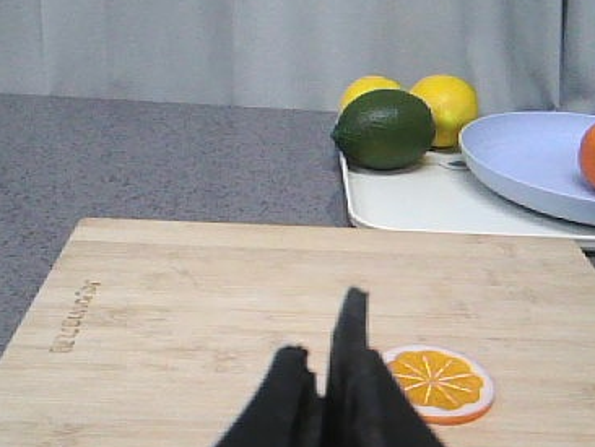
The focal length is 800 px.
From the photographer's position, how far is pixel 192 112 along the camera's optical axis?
32.16 inches

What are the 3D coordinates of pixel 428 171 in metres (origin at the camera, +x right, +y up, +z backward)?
(0.114, 0.045, -0.689)

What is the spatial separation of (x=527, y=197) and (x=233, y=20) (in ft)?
1.210

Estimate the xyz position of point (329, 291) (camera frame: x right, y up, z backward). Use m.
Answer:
(0.018, -0.039, -0.459)

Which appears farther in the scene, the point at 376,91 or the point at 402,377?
the point at 376,91

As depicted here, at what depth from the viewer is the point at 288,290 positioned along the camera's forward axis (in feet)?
1.507

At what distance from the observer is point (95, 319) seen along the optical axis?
0.423 metres

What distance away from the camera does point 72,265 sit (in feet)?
1.559

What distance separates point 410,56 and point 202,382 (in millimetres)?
531

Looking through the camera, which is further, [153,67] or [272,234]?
[153,67]

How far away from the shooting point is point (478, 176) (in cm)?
62.9

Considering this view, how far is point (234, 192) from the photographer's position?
63.3 cm

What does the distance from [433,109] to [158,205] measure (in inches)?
10.36

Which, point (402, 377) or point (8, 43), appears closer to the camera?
point (402, 377)

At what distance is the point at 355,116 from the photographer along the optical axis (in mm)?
659

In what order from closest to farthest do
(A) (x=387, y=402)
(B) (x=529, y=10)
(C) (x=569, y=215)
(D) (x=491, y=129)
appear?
(A) (x=387, y=402) < (C) (x=569, y=215) < (D) (x=491, y=129) < (B) (x=529, y=10)

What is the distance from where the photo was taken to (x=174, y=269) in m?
0.476

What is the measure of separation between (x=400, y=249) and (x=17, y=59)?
50.0 cm

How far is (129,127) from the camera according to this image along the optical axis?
2.505ft

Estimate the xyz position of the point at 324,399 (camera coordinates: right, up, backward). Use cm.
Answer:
(0.4, -2.8, -12.9)

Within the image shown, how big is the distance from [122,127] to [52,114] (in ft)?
0.255

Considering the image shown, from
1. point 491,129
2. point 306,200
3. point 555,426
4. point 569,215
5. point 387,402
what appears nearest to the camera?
point 387,402
